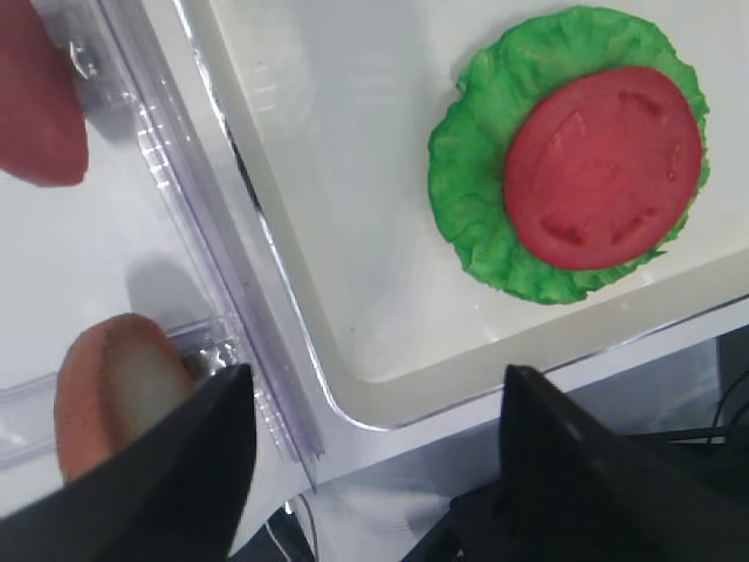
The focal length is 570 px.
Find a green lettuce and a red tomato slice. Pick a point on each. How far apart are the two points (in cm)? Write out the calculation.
Green lettuce: at (552, 49), depth ≈ 21.9 cm
Red tomato slice: at (604, 166), depth ≈ 22.7 cm
Gap across the image ≈ 4.9 cm
Depth gap = 22.7 − 21.9 = 0.8 cm
Straight-line distance = √(gap across the image² + depth gap²) = √(4.9² + 0.8²) = 5.0 cm
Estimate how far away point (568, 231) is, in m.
0.23
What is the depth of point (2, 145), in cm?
14.3
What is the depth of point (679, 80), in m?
0.23
